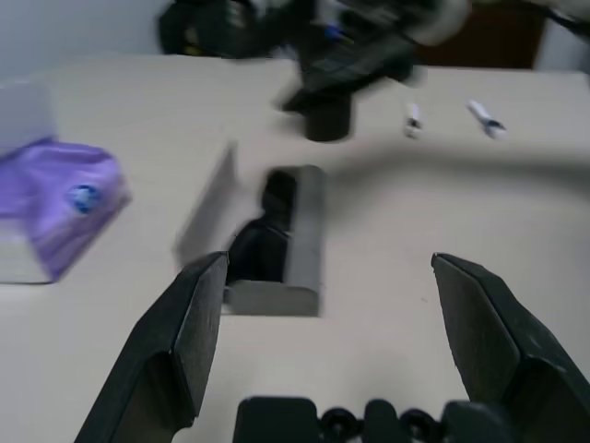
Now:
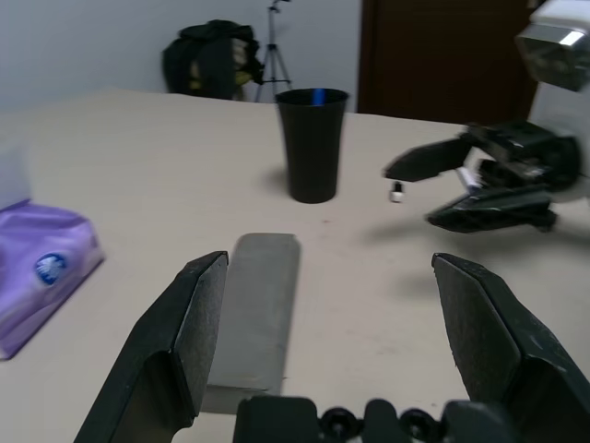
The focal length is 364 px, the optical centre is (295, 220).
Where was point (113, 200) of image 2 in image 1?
[129, 149]
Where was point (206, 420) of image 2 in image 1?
[250, 322]
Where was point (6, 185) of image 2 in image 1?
[33, 119]
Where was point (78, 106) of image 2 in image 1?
[78, 70]
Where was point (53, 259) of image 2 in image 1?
[85, 191]
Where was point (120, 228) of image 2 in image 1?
[140, 172]
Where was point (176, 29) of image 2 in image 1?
out of view
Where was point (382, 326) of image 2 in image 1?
[410, 240]
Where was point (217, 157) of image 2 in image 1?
[227, 107]
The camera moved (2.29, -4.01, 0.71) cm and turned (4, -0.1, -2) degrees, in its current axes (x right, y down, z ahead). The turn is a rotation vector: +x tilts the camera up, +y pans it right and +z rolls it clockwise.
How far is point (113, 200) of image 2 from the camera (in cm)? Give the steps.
Same point in image 1: (129, 149)
Lens distortion: small
With the camera's turn undone = (129, 149) rotated by (-4, 0.1, 2) degrees = (134, 169)
Parallax in y = 169 - 200 = -31 px
Pixels from centre = 169 - 220 = -51 px
Depth = (focal length * move down - pixels from centre * move ahead) / parallax = (364 * (-4.01) - (-51) * 0.71) / (-31) = (-1459.64 - (-36.21)) / (-31) = -1423.43 / (-31) = 45.9 cm
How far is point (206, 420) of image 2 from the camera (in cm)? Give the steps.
Same point in image 1: (250, 322)
Lens distortion: small
With the camera's turn undone = (250, 322) rotated by (-4, 0.1, 2) degrees = (246, 348)
Parallax in y = 348 - 420 = -72 px
Pixels from centre = 348 - 220 = 128 px
Depth = (focal length * move down - pixels from centre * move ahead) / parallax = (364 * (-4.01) - 128 * 0.71) / (-72) = (-1459.64 - 90.88) / (-72) = -1550.52 / (-72) = 21.5 cm
